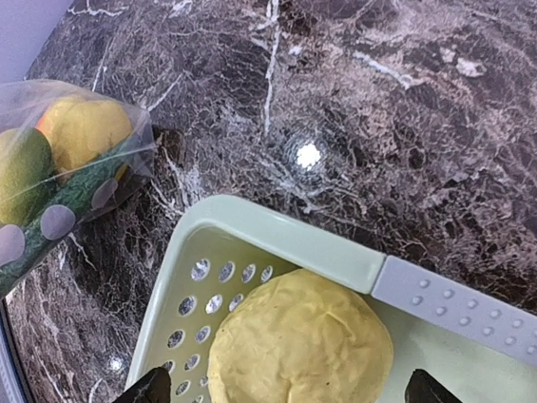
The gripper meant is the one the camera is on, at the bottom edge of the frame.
Input: What is the forward (approach-axis) distance from the jaw tips to the bag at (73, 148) in centimeters? No need to be exact. Tell me briefly.
Output: Roughly 13 centimetres.
Input: In its own camera frame, must the tool tip rise or drop to point straight at the bag? Answer in a sentence.
Output: It's up.
Input: What side-to-side motion aligns the claw with the bag in centimeters? No need to be exact. Tell me briefly.
Output: Just about 15 centimetres to the left.
